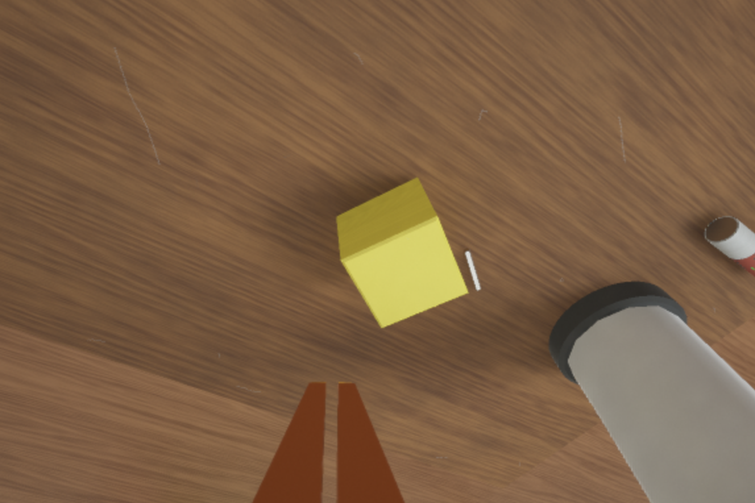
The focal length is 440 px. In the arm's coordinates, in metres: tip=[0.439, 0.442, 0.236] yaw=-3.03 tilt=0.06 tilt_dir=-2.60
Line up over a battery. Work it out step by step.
Battery: pixel (739, 245)
Spot straight below the gripper: (320, 147)
Gap right in the image ≈ 0.257 m
Gap up in the image ≈ -0.050 m
Image right, in the arm's axes = (cos(yaw), sin(yaw)) = (cos(-3.03), sin(-3.03)) = (-0.994, -0.111)
Image up, in the arm's axes = (-sin(yaw), cos(yaw)) = (0.111, -0.994)
Move = gap right × image right + gap up × image up = 0.257 × (-0.994, -0.111) + (-0.050) × (0.111, -0.994) = (-0.261, 0.021) m
Target = tip + move = (0.439, 0.442) + (-0.261, 0.021) = (0.178, 0.463) m
Length of the move = √((-0.261)² + 0.021²) = 0.262 m
Already lined up (within 0.02 m)? 0.262 ≥ 0.02, so no
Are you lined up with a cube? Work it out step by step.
Cube: pixel (398, 254)
Spot straight below the gripper: (320, 147)
Gap right in the image ≈ 0.038 m
Gap up in the image ≈ -0.035 m
Image right, in the arm's axes = (cos(yaw), sin(yaw)) = (cos(-3.03), sin(-3.03)) = (-0.994, -0.111)
Image up, in the arm's axes = (-sin(yaw), cos(yaw)) = (0.111, -0.994)
Move = gap right × image right + gap up × image up = 0.038 × (-0.994, -0.111) + (-0.035) × (0.111, -0.994) = (-0.042, 0.031) m
Target = tip + move = (0.439, 0.442) + (-0.042, 0.031) = (0.397, 0.473) m
Length of the move = √((-0.042)² + 0.031²) = 0.052 m
Lined up (within 0.02 m)? 0.052 ≥ 0.02, so no
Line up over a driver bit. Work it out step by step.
Driver bit: pixel (472, 269)
Spot straight below the gripper: (320, 147)
Gap right in the image ≈ 0.098 m
Gap up in the image ≈ -0.075 m
Image right, in the arm's axes = (cos(yaw), sin(yaw)) = (cos(-3.03), sin(-3.03)) = (-0.994, -0.111)
Image up, in the arm's axes = (-sin(yaw), cos(yaw)) = (0.111, -0.994)
Move = gap right × image right + gap up × image up = 0.098 × (-0.994, -0.111) + (-0.075) × (0.111, -0.994) = (-0.106, 0.064) m
Target = tip + move = (0.439, 0.442) + (-0.106, 0.064) = (0.333, 0.506) m
Length of the move = √((-0.106)² + 0.064²) = 0.124 m
Already lined up (within 0.02 m)? 0.124 ≥ 0.02, so no
